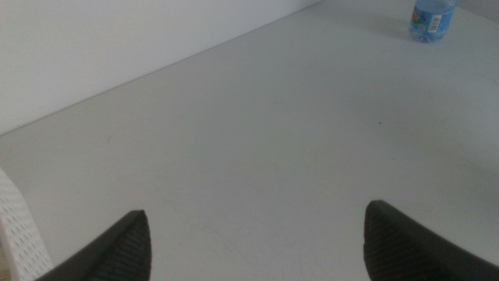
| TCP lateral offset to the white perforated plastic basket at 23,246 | Left: 9.4 in. |
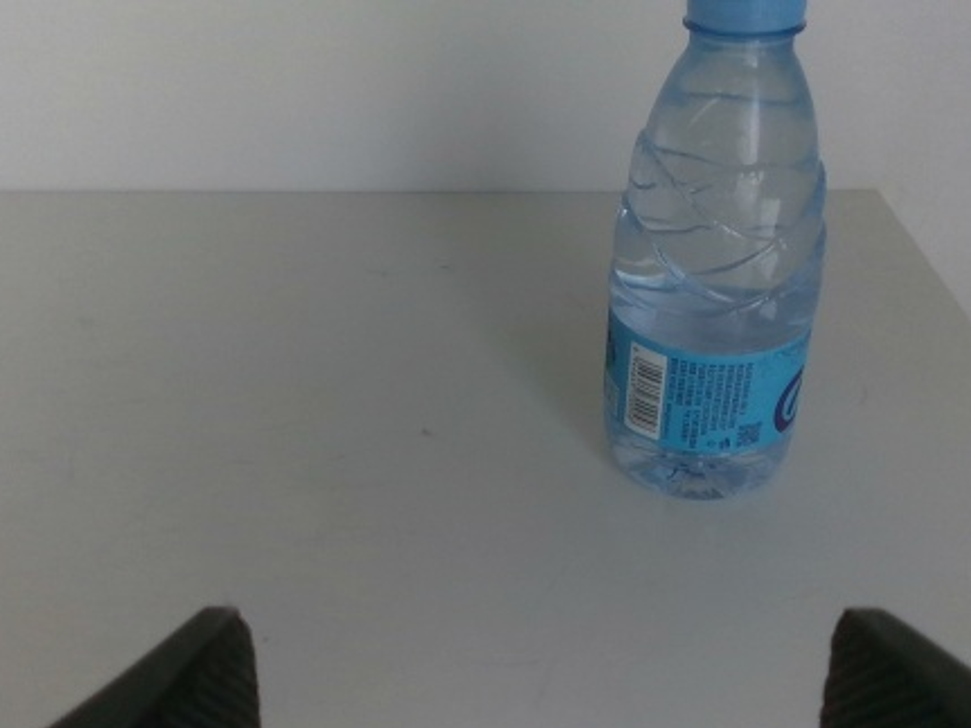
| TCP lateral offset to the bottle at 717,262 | Right: 2.4 in. |
